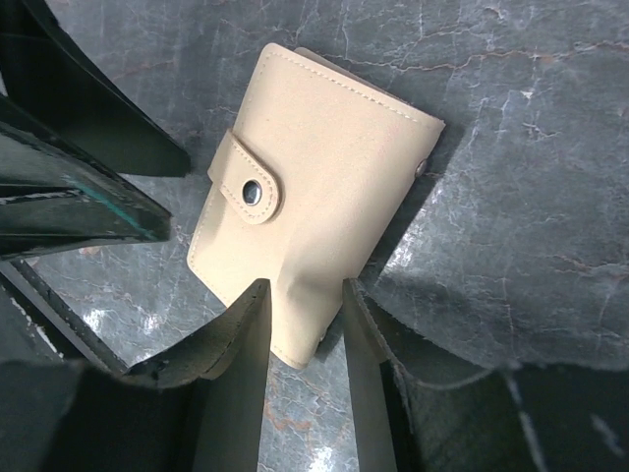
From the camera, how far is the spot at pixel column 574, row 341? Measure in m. The spot at pixel column 574, row 341 sits about 0.123 metres away.
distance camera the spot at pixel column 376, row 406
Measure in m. It's roughly 0.073 metres from the lens.
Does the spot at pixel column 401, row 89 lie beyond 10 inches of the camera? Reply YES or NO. NO.
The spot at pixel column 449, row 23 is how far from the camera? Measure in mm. Its depth is about 143 millimetres.
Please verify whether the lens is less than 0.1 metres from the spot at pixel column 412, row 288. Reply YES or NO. NO.
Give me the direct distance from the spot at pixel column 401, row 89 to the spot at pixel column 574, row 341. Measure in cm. It comes to 9.9 centimetres.
